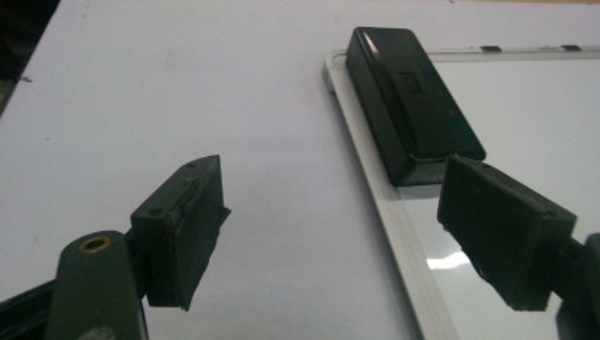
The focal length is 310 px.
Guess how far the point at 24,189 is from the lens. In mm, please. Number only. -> 168
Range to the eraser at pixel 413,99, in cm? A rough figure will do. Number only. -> 19
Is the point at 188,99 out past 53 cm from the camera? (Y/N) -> N
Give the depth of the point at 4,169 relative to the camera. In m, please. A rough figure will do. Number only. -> 0.17
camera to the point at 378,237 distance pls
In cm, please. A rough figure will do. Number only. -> 17
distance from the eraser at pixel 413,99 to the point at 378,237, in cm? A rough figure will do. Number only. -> 9
